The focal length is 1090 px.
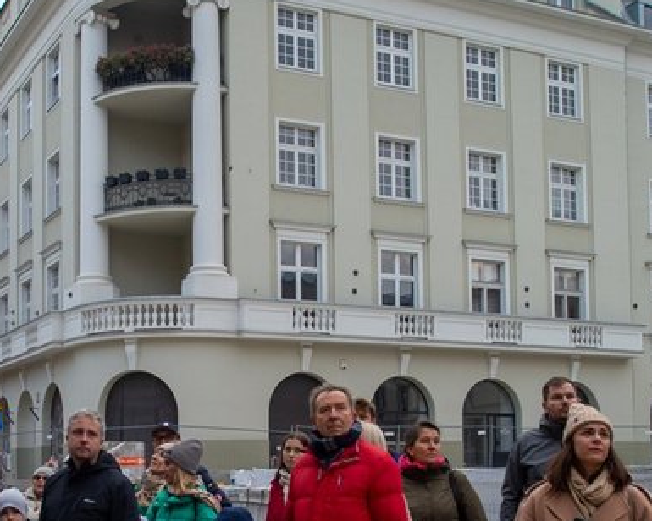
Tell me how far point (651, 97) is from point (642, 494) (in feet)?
112

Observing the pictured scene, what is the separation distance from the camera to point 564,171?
34206 millimetres

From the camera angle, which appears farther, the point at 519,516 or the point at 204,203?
the point at 204,203

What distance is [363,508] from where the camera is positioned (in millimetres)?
5453

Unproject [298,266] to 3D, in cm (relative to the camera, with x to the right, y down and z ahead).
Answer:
(-75, 18, 2914)

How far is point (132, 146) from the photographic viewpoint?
30557mm

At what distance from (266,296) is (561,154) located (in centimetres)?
1110

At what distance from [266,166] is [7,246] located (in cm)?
1183

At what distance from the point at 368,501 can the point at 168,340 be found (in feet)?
71.1

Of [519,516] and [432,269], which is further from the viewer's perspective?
[432,269]

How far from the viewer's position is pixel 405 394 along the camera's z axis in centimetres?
3003

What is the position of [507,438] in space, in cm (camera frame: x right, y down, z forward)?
(518, 517, 3151)

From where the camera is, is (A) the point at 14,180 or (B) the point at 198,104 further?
(A) the point at 14,180

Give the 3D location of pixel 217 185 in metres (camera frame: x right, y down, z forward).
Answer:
(-2.79, -1.90, 27.84)

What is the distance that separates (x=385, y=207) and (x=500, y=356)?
541 centimetres

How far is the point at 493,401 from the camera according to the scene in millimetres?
31432

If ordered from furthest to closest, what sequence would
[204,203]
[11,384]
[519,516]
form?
[11,384]
[204,203]
[519,516]

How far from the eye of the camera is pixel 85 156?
2883cm

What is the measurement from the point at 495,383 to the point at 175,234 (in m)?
10.1

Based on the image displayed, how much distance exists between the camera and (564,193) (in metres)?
34.1

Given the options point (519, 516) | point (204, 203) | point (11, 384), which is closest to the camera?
point (519, 516)

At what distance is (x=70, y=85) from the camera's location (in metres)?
30.2

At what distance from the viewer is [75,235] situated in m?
29.6
